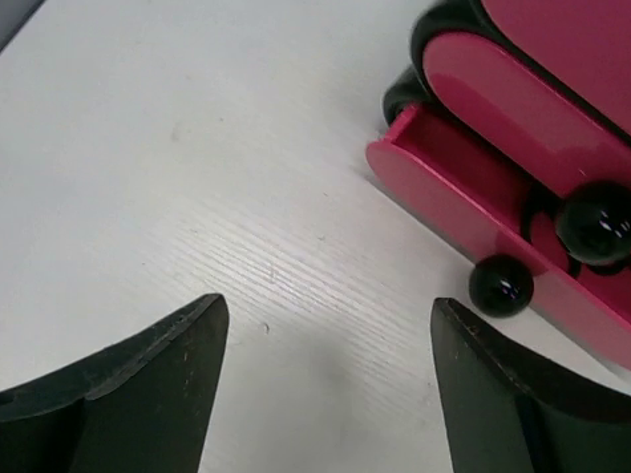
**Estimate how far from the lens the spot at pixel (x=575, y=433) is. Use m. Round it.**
0.06

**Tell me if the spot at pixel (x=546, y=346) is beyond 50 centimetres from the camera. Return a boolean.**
false

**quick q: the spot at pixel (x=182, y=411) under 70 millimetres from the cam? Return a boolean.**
false

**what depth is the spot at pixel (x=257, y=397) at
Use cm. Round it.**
26

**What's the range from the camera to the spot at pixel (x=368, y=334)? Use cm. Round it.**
27

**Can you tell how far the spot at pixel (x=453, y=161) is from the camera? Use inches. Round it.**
10

